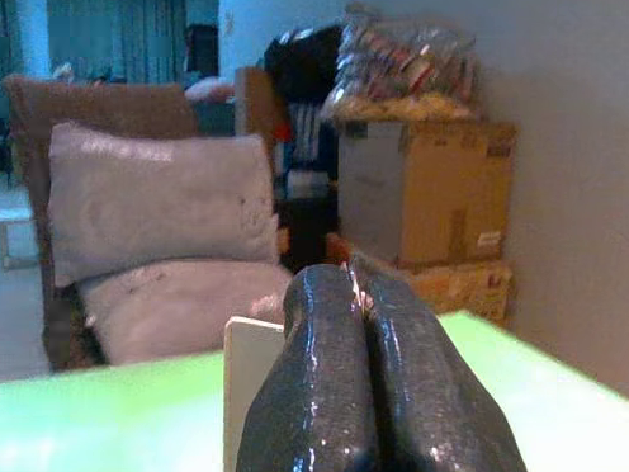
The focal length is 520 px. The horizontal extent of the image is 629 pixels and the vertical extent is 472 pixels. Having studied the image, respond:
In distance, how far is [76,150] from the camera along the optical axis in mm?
863

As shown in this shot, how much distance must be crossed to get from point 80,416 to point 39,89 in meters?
0.65

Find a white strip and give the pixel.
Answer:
[246, 380]

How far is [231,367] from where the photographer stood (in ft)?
0.44

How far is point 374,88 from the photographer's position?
51.68 inches

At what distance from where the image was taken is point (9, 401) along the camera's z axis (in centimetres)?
52.1

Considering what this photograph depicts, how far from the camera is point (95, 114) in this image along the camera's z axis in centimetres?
95.2

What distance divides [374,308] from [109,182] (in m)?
0.87

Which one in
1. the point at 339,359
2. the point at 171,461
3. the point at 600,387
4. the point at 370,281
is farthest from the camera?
the point at 600,387

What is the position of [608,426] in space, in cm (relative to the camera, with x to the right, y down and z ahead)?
(28.5, 18.5, 49.6)

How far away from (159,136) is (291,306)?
994mm

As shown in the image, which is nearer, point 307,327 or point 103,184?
point 307,327

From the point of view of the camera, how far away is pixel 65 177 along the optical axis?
33.53 inches

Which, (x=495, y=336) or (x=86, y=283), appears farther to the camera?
(x=86, y=283)

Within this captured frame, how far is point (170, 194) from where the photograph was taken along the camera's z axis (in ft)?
2.99

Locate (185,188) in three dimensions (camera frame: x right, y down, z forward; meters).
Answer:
(-0.229, -0.084, 0.928)

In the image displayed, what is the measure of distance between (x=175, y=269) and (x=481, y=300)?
0.76m

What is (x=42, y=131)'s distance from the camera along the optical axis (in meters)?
0.89
